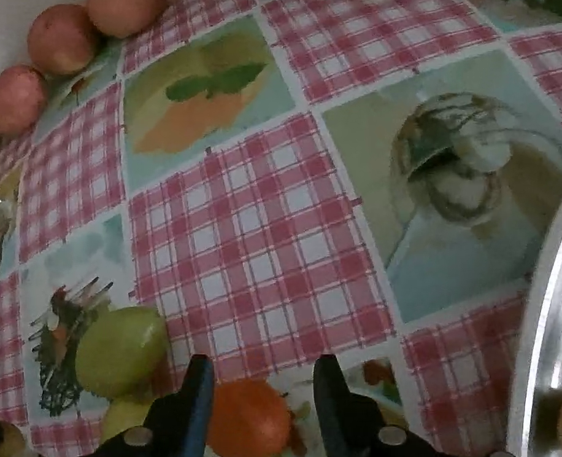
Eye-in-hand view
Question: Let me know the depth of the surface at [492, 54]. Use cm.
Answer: 17.1cm.

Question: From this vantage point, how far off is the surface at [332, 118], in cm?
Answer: 19.0cm.

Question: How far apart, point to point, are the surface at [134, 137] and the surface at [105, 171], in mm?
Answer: 31mm.

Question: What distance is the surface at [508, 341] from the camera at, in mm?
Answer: 126mm.

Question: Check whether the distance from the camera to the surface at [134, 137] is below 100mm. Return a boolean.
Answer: False

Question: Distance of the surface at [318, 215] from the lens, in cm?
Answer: 17.4cm.

